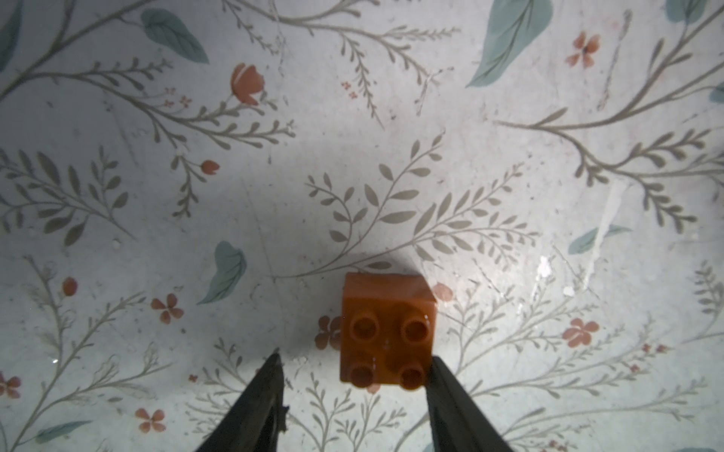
How far does point column 457, row 358 lie from the point of view of this shot?
around 10.9 centimetres
Depth of point column 144, row 53 from the viewer?
around 8.4 centimetres
Which has the larger distance to the camera, point column 416, row 249 or point column 468, row 402?
point column 416, row 249
Point column 448, row 146 is how far from the camera?
around 9.1 centimetres
How far into the scene is point column 186, row 315, counting from the camera?
around 10.4 centimetres
